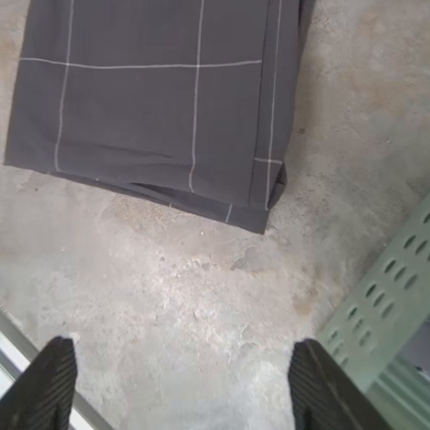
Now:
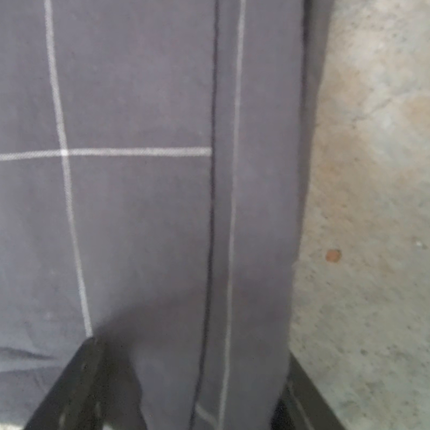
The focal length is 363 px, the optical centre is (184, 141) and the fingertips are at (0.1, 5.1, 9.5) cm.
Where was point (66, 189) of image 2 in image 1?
[196, 81]
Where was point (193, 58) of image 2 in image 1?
[257, 30]
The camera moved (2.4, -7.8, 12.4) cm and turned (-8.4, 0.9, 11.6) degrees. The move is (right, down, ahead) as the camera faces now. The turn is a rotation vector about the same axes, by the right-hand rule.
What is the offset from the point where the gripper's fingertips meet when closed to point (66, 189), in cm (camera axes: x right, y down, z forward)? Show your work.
Same point in image 1: (196, 81)
Lens distortion: small, but non-square pixels can throw off triangulation
Depth by eye: about 9.3 cm
Right of the camera = (x - centre x) * depth / focal length = (66 - 184) * 9.3 / 363 = -3.0 cm
Down from the camera = (y - centre y) * depth / focal length = (189 - 141) * 9.3 / 363 = 1.2 cm
From the fingertips = (right, down, depth) - fingertips = (-3.0, 1.2, 9.3) - (0.1, 5.1, 9.5) = (-3.1, -3.9, -0.2) cm
Between the fingers? no
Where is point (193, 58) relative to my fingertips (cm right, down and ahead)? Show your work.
Same point in image 1: (257, 30)
Lens distortion: small, but non-square pixels can throw off triangulation
Depth by eye: about 8.3 cm
Right of the camera = (x - centre x) * depth / focal length = (193 - 184) * 8.3 / 363 = 0.2 cm
Down from the camera = (y - centre y) * depth / focal length = (58 - 141) * 8.3 / 363 = -1.9 cm
From the fingertips = (right, down, depth) - fingertips = (0.2, -1.9, 8.3) - (0.1, 5.1, 9.5) = (0.1, -7.0, -1.2) cm
Between the fingers? no
